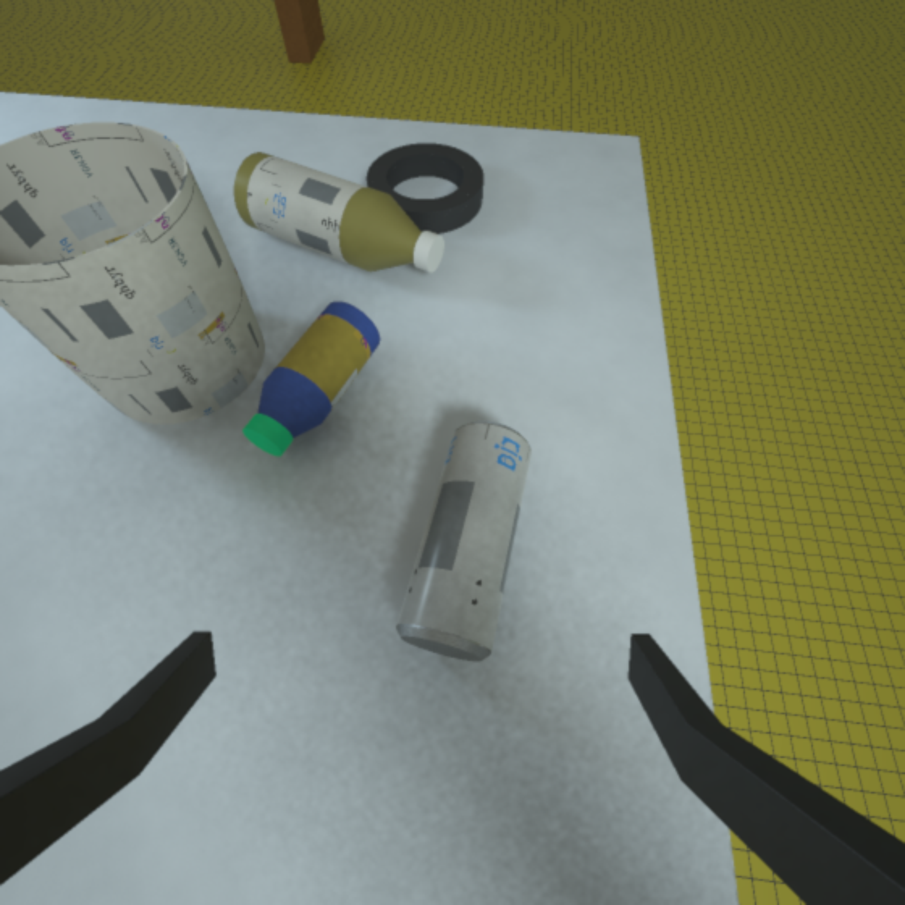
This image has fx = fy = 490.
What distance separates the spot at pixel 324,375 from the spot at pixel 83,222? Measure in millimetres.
200
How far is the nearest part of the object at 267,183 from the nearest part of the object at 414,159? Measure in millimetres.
17
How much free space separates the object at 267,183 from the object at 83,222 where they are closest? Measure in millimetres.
73
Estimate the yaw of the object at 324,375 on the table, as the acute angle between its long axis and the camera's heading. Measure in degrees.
25
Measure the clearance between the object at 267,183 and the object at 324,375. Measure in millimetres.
64
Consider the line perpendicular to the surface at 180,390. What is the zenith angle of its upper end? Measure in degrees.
88
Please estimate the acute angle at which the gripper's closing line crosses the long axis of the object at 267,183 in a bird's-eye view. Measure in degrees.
27
